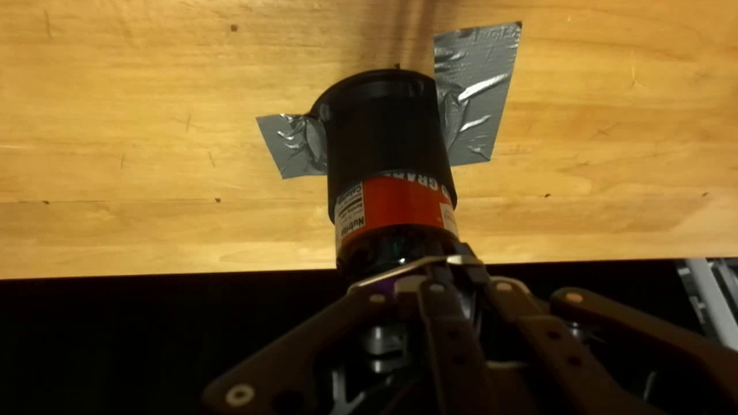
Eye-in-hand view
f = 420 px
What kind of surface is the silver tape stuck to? A light wooden surface
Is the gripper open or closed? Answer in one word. Closed
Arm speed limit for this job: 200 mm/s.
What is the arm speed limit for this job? 200 mm/s
Pixel [364, 297] closer than pixel [398, 235]? Write 1 for yes and 0 for no. 1
Judging from the image, how far is pixel [364, 297] from the cup @ [386, 131]? Measure in cm. ~14.1 cm
How far away does pixel [438, 233] sit from the point where this was shot? Measure in cm. ~21.9 cm
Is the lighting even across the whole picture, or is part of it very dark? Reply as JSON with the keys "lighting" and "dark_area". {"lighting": "uneven", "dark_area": "bottom"}
Need depth of the cup @ [386, 131] from the camera. Measure in cm. ~24.4 cm
